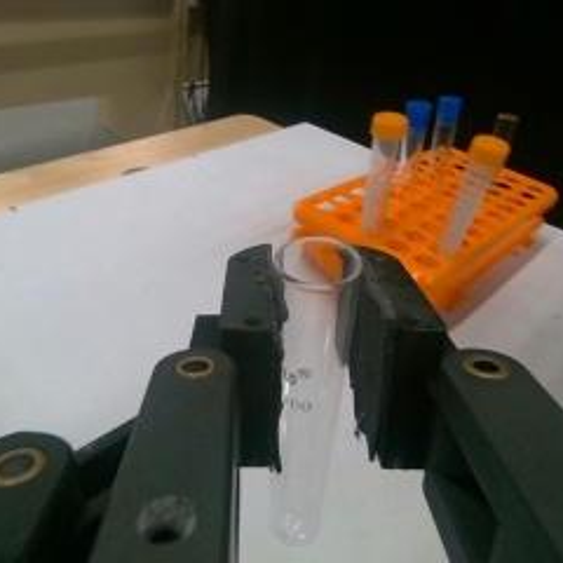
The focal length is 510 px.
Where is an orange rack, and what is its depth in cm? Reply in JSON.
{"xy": [519, 200], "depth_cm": 43.4}
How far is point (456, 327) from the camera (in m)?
0.365
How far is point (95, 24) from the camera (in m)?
1.578
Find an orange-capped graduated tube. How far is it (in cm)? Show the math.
Pixel: (390, 123)
Edges: (378, 231), (390, 112)
Apparent size = √((390 − 378)² + (231 − 112)²) = 120 px
True size ≈ 7.9 cm
Distance from the camera = focal length × true size ÷ apparent size = 510 × 7.9 ÷ 120 = 33.6 cm
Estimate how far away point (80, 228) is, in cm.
40.5
